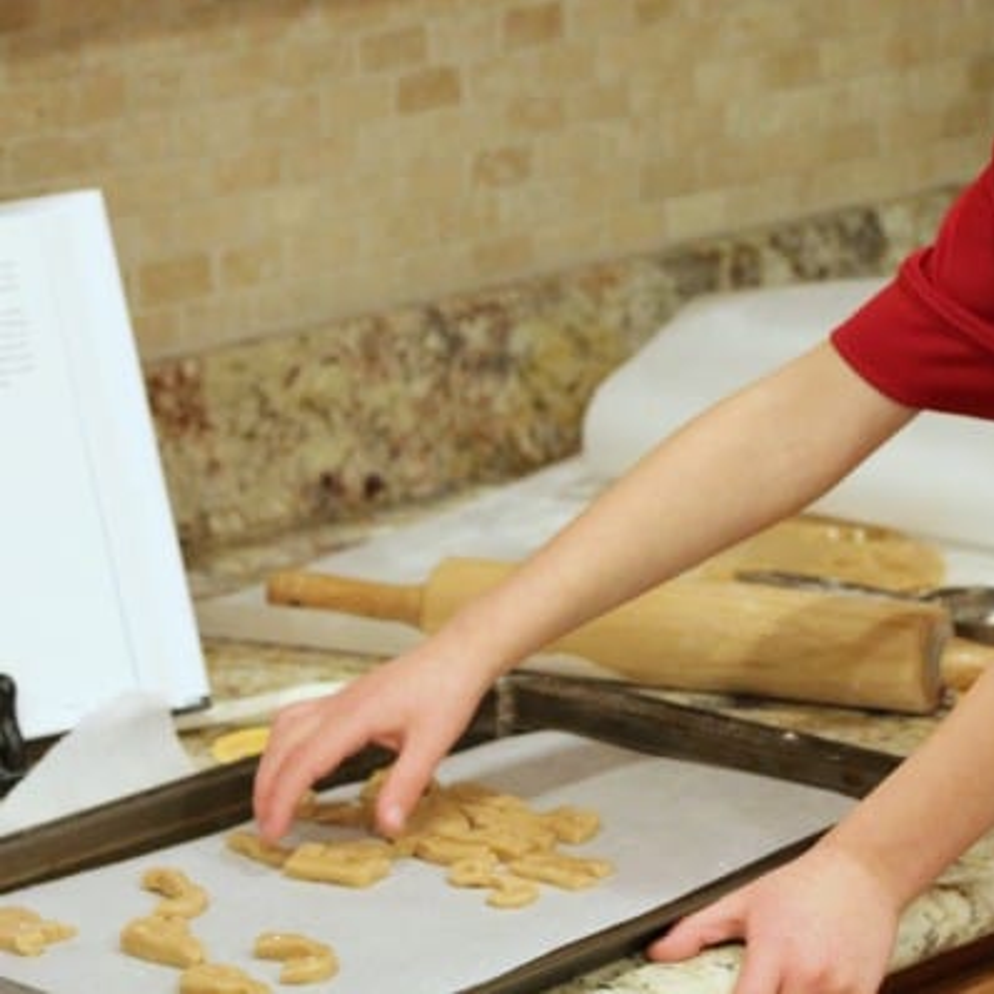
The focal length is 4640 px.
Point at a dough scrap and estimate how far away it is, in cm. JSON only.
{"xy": [338, 862], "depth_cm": 205.9}
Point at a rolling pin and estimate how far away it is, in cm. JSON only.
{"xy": [690, 633], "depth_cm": 228.0}
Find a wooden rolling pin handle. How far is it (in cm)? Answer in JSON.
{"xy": [345, 595], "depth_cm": 236.7}
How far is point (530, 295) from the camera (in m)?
2.741
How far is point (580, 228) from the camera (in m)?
2.797
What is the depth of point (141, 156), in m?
2.540
